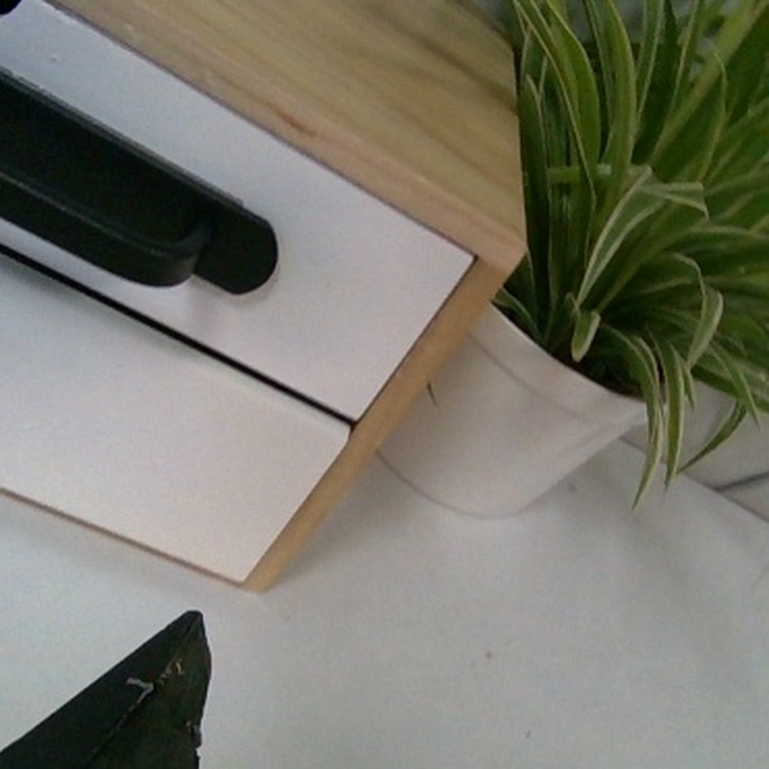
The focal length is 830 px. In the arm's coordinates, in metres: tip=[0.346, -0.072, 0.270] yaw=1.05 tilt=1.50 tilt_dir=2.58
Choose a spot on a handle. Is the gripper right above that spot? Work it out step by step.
Handle: pixel (7, 148)
Where the gripper would land: below the picture
Offset right in the picture ~ -0.119 m
Offset up in the picture ~ 0.154 m
Picture right, in the arm's axes = (cos(yaw), sin(yaw)) = (cos(1.05), sin(1.05)) = (0.498, 0.867)
Picture up, in the arm's axes = (-sin(yaw), cos(yaw)) = (-0.867, 0.498)
Move = offset right * picture right + offset up * picture up = -0.119 * (0.498, 0.867) + 0.154 * (-0.867, 0.498) = (-0.193, -0.026) m
New position = tip + move = (0.346, -0.072) + (-0.193, -0.026) = (0.153, -0.098) m
Distance to move = sqrt((-0.193)**2 + (-0.026)**2) = 0.195 m
Lined up (within 0.02 m)? 0.195 >= 0.02, so no
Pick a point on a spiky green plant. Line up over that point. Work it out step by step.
Spiky green plant: pixel (732, 148)
Where the gripper would land: below the picture
Offset right in the picture ~ 0.109 m
Offset up in the picture ~ 0.317 m
Picture right, in the arm's axes = (cos(yaw), sin(yaw)) = (cos(1.05), sin(1.05)) = (0.498, 0.867)
Picture up, in the arm's axes = (-sin(yaw), cos(yaw)) = (-0.867, 0.498)
Move = offset right * picture right + offset up * picture up = 0.109 * (0.498, 0.867) + 0.317 * (-0.867, 0.498) = (-0.221, 0.252) m
New position = tip + move = (0.346, -0.072) + (-0.221, 0.252) = (0.125, 0.180) m
Distance to move = sqrt((-0.221)**2 + 0.252**2) = 0.335 m
Lined up already (within 0.02 m)? 0.335 >= 0.02, so no
